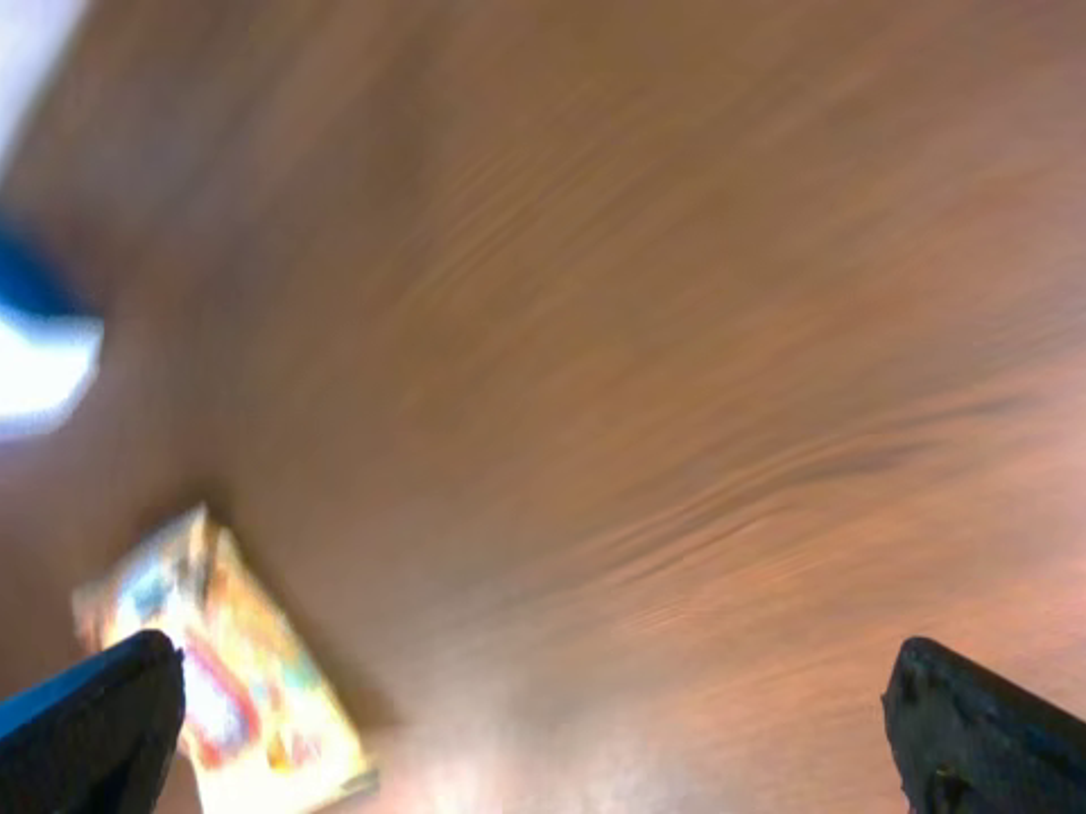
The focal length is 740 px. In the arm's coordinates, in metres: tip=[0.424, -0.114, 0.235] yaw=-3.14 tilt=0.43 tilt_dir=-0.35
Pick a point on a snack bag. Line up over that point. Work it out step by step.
Snack bag: at (270, 735)
Where the gripper would land: (761, 340)
Error right in the picture ≈ -0.268 m
Error up in the picture ≈ -0.269 m
Picture right, in the arm's axes = (cos(yaw), sin(yaw)) = (cos(-3.14), sin(-3.14)) = (-1.000, -0.002)
Picture up, in the arm's axes = (-sin(yaw), cos(yaw)) = (0.002, -1.000)
Move = error right * picture right + error up * picture up = -0.268 * (-1.000, -0.002) + (-0.269) * (0.002, -1.000) = (0.267, 0.270) m
Target = tip + move = (0.424, -0.114) + (0.267, 0.270) = (0.691, 0.156) m
Distance to move = sqrt(0.267^2 + 0.270^2) = 0.380 m
Lined up before the move (within 0.02 m)? 0.380 >= 0.02, so no
